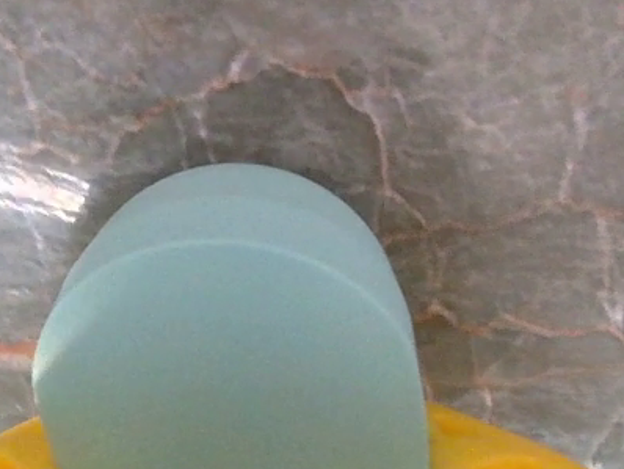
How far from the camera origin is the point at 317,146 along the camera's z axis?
7.7 centimetres

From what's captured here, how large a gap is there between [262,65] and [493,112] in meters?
0.029

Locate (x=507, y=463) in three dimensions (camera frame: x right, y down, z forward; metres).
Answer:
(0.023, 0.027, 0.074)

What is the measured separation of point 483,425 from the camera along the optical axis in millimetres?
84

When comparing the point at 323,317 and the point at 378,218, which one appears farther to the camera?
the point at 378,218

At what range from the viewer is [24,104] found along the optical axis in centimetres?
7.2

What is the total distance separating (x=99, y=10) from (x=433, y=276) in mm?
55

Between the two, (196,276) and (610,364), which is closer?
(196,276)

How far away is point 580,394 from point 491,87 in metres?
0.052

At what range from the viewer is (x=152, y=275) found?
0.059 meters

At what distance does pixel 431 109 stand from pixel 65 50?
0.044 m

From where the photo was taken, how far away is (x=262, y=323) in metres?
0.061

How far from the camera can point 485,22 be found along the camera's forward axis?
0.231 feet

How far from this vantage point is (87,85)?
0.072 metres

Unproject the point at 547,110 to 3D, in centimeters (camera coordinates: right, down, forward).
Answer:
(2.9, -1.5, 7.6)

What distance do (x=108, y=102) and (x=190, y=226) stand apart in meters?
0.023

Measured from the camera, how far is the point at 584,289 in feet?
0.291

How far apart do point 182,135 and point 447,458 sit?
0.051 meters

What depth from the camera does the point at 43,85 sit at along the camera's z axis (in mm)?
71

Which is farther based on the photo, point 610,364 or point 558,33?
point 610,364

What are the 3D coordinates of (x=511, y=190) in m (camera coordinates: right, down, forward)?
(0.026, -0.006, 0.081)
